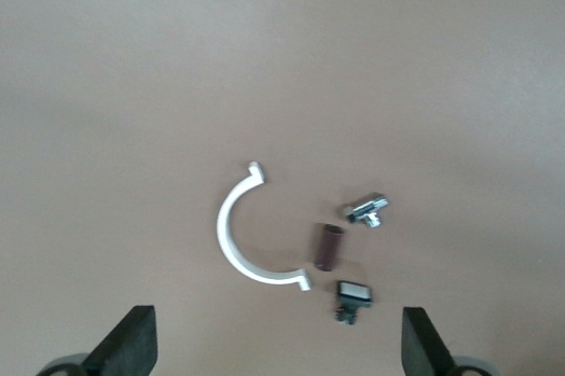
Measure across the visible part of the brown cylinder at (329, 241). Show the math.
Actual size ~ 6.4 cm
Opposite edges: (323, 269), (334, 225)
Apparent size = sqrt((334 - 323)**2 + (269 - 225)**2) = 45 px
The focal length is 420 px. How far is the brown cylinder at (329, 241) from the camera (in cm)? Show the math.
Distance = focal length * actual size / apparent size = 420 * 6.4 / 45 = 59.7 cm
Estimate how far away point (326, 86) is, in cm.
55.8
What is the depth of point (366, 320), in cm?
63.9
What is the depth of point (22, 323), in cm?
66.4
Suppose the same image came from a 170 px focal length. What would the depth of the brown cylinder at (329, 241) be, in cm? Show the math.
Distance = focal length * actual size / apparent size = 170 * 6.4 / 45 = 24.2 cm
